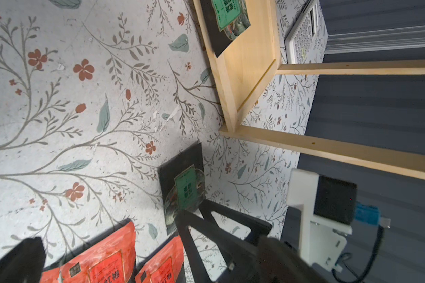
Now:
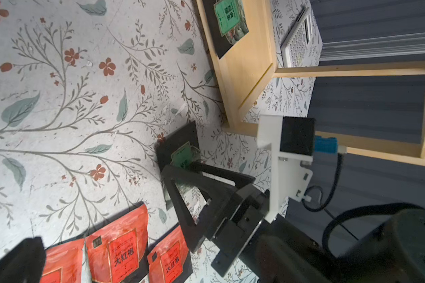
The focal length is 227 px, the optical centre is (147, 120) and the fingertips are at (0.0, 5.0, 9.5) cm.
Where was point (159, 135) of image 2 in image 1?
[148, 144]
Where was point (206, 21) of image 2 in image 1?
[201, 14]
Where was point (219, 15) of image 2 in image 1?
[216, 7]
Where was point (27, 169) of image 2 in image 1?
out of view
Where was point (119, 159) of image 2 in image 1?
[101, 174]
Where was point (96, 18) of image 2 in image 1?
[68, 11]
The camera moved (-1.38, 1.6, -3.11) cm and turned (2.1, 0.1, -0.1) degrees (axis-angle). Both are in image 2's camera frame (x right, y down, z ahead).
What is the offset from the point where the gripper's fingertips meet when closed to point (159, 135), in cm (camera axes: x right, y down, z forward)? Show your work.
Same point in image 1: (148, 144)
Lens distortion: small
Without the rotation = (148, 144) rotated by (-2.1, -0.1, 0.1) degrees = (148, 152)
Parallax in y = 152 − 135 = 17 px
Pixels from centre = 152 − 120 = 32 px
Depth = (focal length × move down − pixels from centre × move ahead) / parallax = (227 × 1.6 − 32 × (-3.11)) / 17 = (363.2 − (-99.52)) / 17 = 462.72 / 17 = 27.2 cm
Right of the camera = (x − centre x) × depth / focal length = (159 − 147) × 27.2 / 227 = 1.4 cm
Down from the camera = (y − centre y) × depth / focal length = (135 − 120) × 27.2 / 227 = 1.8 cm
Offset = (right, down, depth) − fingertips = (1.4, 1.8, 27.2) − (0.0, 5.0, 9.5) = (1.4, -3.2, 17.7) cm
Between the fingers? no
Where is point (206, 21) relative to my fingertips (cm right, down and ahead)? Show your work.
Same point in image 1: (201, 14)
Lens distortion: small
Without the rotation = (201, 14) rotated by (-2.1, -0.1, 0.1) degrees = (200, 24)
Parallax in x = 200 − 206 = -6 px, too small to triangulate
Depth ≈ 27.4 cm
Right of the camera ≈ 7.1 cm
Down from the camera ≈ -11.2 cm
Offset = (right, down, depth) − fingertips = (7.1, -11.2, 27.4) − (0.0, 5.0, 9.5) = (7.1, -16.2, 17.9) cm
Between the fingers? no
